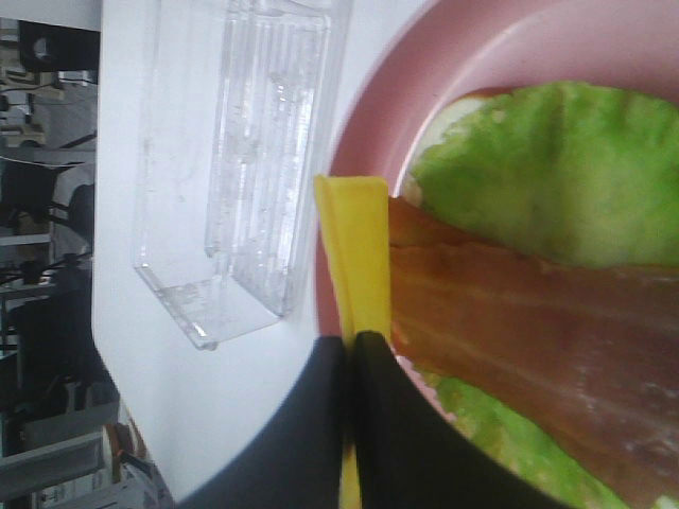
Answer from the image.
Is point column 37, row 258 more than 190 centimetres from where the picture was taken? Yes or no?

yes

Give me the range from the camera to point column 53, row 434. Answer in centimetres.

255.0

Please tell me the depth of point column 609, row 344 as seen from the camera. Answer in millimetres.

124

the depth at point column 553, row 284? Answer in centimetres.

13.6

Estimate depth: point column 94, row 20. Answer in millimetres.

602

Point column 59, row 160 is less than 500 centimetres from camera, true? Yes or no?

yes

